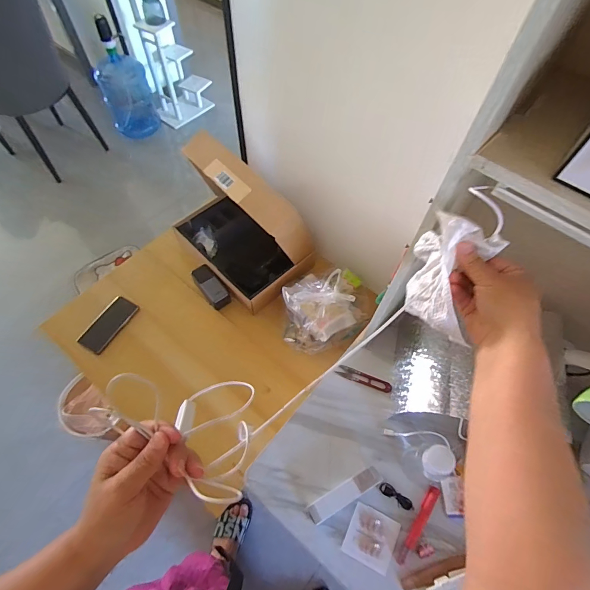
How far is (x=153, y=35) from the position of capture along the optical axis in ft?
6.194

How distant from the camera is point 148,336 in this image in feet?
3.135

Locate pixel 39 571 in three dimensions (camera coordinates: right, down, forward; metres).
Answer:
(-0.210, 0.227, 0.291)

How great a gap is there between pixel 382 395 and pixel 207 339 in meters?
0.493

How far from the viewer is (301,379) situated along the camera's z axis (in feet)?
2.908

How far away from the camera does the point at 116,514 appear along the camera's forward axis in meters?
0.294

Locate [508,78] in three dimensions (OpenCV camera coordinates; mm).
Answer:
(170, -172, 281)

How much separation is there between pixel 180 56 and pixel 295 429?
230.8 centimetres

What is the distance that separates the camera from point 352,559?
0.577 metres

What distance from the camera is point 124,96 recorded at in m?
2.030

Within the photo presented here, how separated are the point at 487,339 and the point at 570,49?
0.360 m

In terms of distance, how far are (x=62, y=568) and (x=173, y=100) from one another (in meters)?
2.439

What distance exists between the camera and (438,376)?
2.000 ft

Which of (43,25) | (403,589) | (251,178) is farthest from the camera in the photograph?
(43,25)

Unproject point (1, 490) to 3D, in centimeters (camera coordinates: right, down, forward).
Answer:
(-113.6, 75.6, 137.1)

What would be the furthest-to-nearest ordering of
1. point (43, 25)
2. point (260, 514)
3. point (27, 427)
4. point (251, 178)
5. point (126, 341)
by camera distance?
point (43, 25) > point (27, 427) > point (260, 514) > point (126, 341) > point (251, 178)

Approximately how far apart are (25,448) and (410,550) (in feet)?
4.915

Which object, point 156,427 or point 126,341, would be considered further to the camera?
point 126,341

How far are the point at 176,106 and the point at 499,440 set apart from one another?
2488 mm

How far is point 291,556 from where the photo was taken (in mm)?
1123

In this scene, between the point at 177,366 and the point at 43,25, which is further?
the point at 43,25

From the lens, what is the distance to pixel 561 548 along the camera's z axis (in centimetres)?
24.8

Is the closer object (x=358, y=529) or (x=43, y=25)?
(x=358, y=529)
